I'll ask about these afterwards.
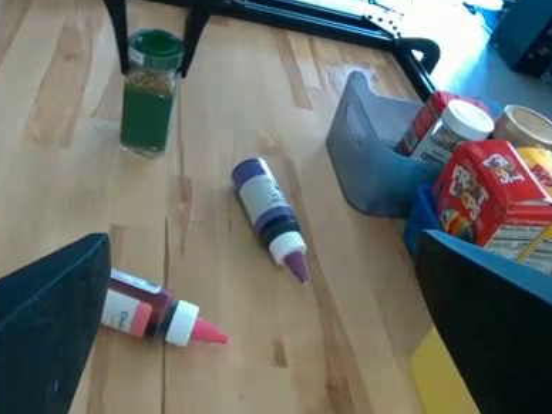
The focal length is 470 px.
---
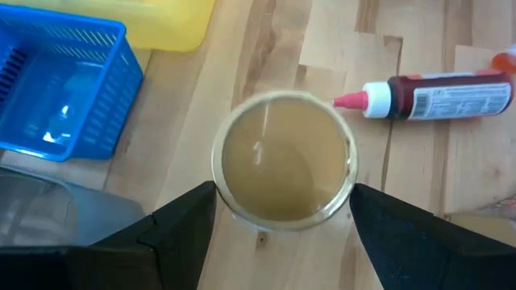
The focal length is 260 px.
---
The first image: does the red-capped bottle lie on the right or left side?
Left.
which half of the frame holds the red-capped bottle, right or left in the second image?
Right.
